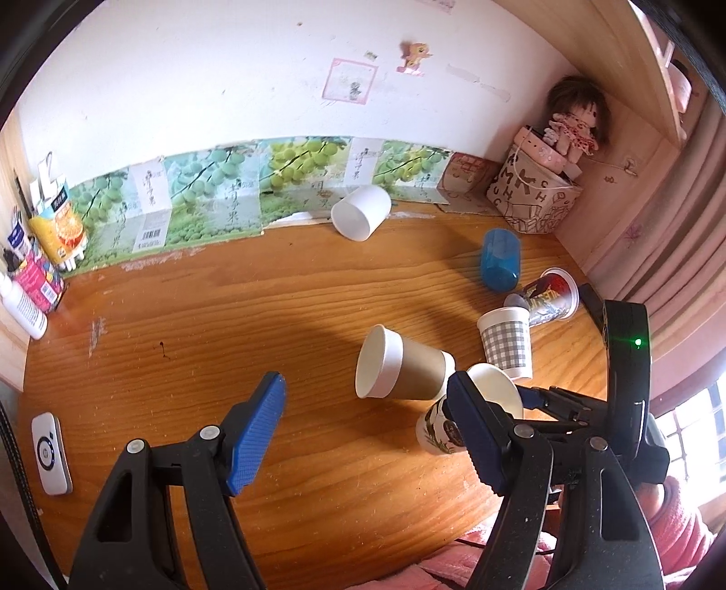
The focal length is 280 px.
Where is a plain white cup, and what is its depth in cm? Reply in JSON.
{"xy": [356, 216], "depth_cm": 36.7}
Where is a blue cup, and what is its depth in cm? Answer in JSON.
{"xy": [500, 250], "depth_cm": 39.4}
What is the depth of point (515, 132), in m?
0.47
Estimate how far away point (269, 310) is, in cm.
30.6
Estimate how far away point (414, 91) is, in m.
0.35
